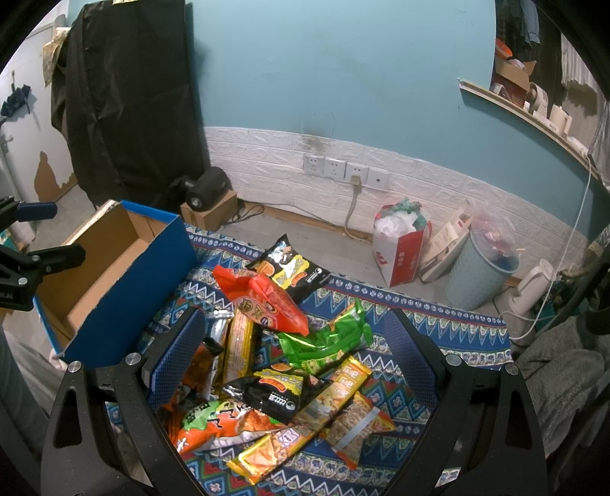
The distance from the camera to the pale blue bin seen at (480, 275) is 0.60 meters.
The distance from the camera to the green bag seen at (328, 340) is 0.28 meters.
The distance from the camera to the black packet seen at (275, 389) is 0.21 meters.
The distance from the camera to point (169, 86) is 0.67 meters.
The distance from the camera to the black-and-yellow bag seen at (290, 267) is 0.38 meters.
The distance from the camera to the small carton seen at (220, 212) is 1.03 meters.
